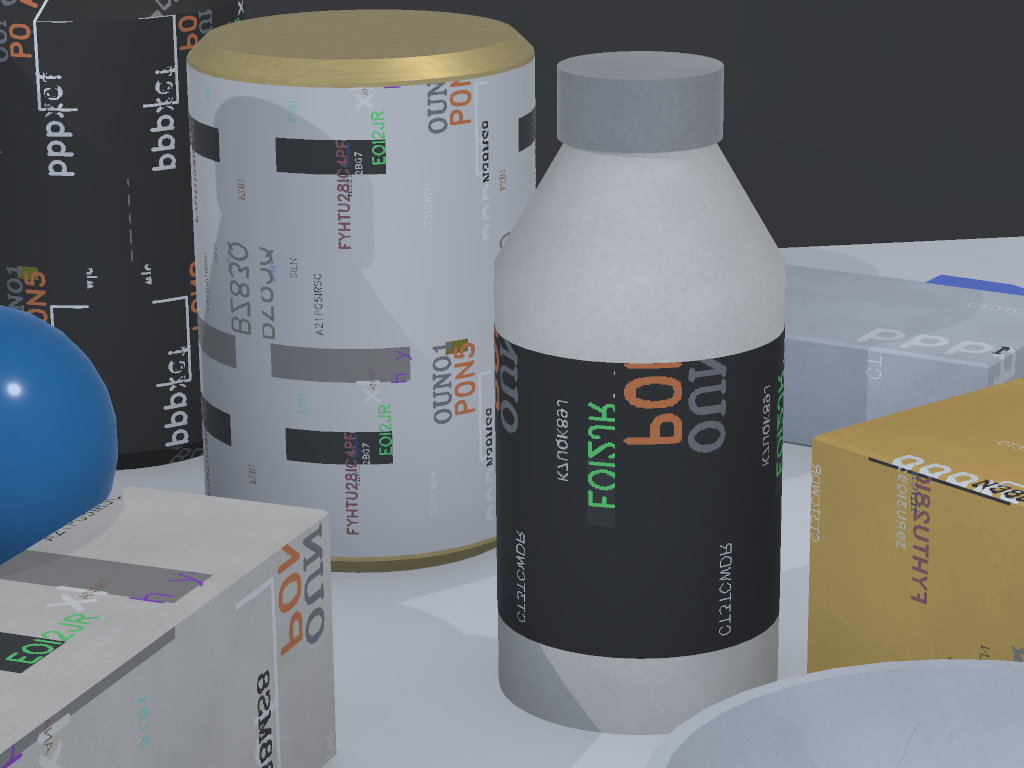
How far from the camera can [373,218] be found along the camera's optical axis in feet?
1.82

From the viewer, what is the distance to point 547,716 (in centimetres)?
50.6

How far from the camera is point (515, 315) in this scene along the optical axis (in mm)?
490

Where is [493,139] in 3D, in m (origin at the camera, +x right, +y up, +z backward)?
(-0.004, 0.050, -0.565)

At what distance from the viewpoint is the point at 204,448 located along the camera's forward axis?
601 millimetres

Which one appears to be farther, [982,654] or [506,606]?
[506,606]

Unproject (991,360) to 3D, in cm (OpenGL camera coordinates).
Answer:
(11.1, 0.5, -63.4)

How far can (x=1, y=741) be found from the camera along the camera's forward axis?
15.10 inches

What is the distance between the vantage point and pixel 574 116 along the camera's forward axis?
19.10 inches

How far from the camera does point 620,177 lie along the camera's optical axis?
1.581ft

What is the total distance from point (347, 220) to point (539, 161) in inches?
21.96

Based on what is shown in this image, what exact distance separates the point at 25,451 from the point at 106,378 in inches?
3.64

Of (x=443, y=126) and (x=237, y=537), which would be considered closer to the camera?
(x=237, y=537)

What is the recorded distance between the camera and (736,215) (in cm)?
48.8

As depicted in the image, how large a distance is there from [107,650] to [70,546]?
0.159ft

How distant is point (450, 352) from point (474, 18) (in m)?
0.08

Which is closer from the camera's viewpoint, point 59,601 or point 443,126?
point 59,601
